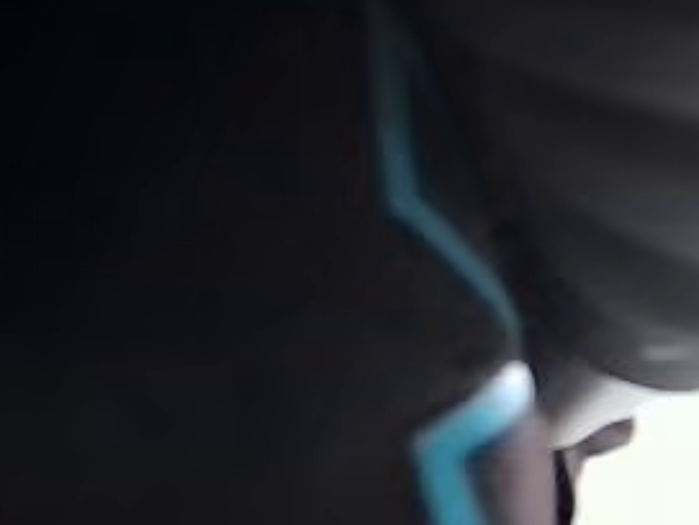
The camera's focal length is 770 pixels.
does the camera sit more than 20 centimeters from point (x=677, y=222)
No
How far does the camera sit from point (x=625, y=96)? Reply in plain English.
7 centimeters, roughly.
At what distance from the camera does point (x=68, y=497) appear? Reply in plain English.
Looks like 6 centimeters.
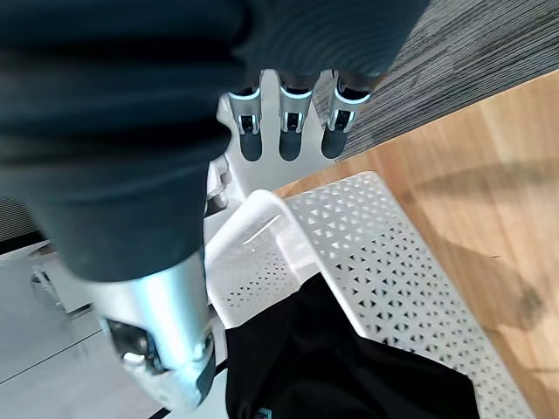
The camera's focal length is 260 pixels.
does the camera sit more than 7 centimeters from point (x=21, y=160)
No
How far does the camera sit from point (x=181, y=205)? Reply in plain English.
6 centimeters, roughly.
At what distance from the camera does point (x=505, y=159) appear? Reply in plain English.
Looks like 20 centimeters.
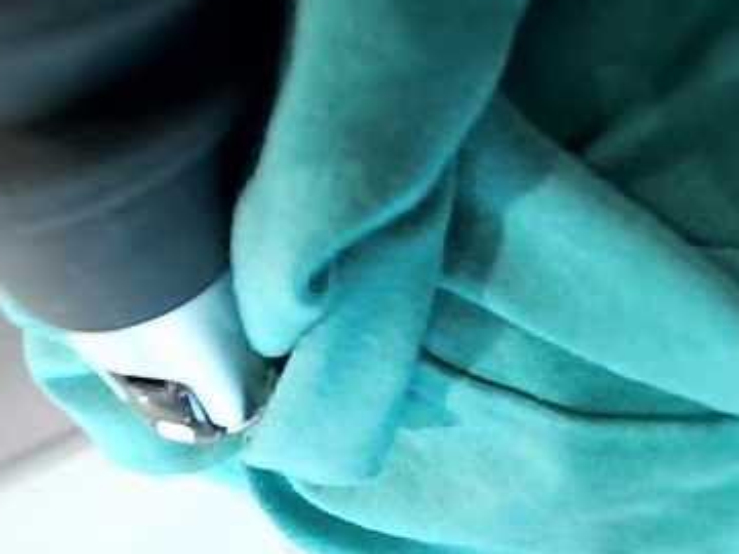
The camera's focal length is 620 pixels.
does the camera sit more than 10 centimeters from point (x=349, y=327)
No
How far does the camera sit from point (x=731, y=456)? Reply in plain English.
9 centimeters, roughly.
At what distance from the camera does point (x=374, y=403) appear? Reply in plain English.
Looks like 8 centimeters.
